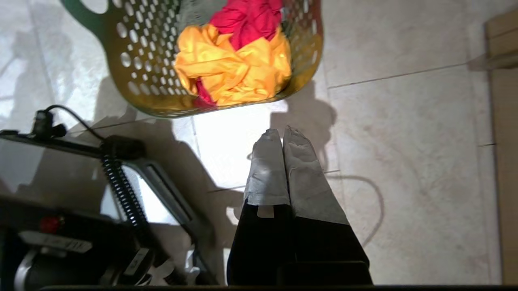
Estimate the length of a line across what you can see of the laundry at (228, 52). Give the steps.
Physical span: about 22.2 cm
Opposite edges: (176, 60), (288, 44)
Span in pixels = sqrt((288 - 176)^2 + (60 - 44)^2) = 113 px
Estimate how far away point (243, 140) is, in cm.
65.5
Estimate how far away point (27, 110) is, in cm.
66.5
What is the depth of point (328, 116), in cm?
64.1
